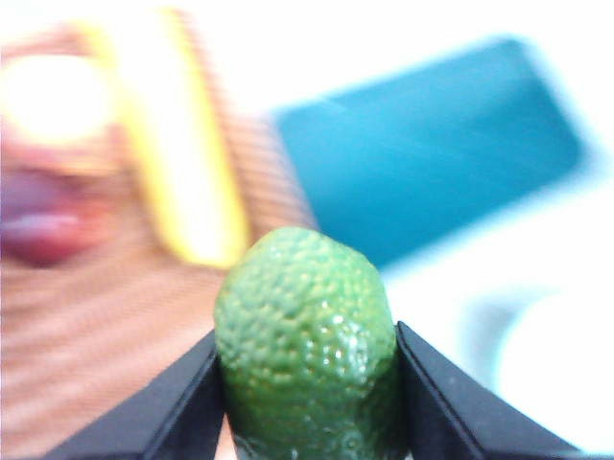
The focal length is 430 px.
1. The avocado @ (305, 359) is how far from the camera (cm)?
approximately 8.8 cm
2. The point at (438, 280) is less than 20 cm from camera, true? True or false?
false
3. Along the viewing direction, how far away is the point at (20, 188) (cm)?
approximately 24.4 cm
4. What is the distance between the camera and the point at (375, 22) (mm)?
approximately 396 mm
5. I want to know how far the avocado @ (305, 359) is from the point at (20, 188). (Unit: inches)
approximately 9.1 in
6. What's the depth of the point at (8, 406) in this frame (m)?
approximately 0.262 m
